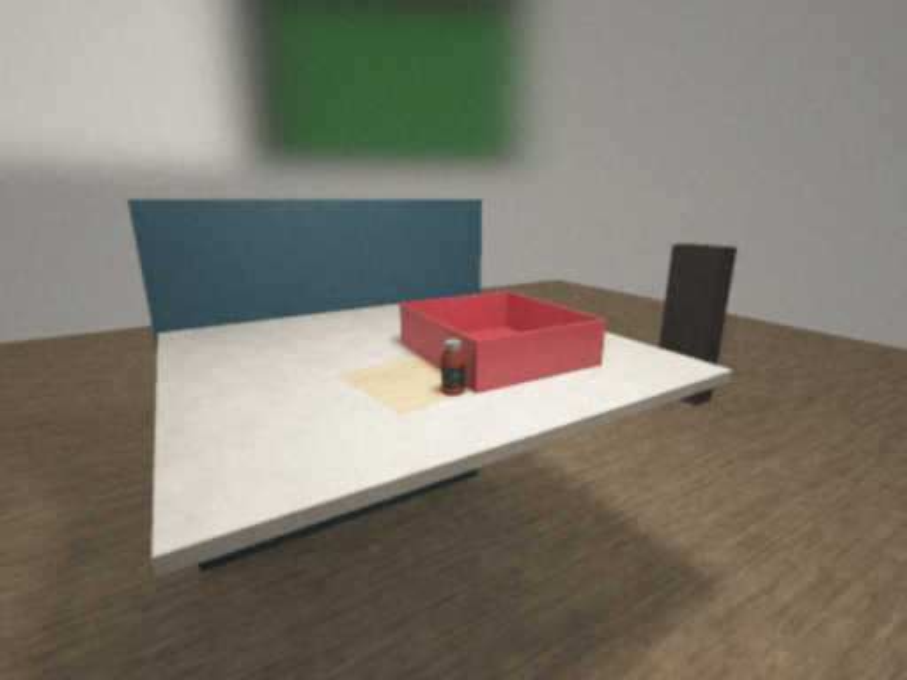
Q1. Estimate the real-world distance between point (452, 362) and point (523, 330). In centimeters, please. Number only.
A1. 47.1

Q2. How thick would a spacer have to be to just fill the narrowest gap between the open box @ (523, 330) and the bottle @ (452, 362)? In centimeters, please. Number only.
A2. 1.1

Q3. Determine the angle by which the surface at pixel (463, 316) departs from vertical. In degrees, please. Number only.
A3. 0

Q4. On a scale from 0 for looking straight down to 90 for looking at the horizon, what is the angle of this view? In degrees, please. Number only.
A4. 73

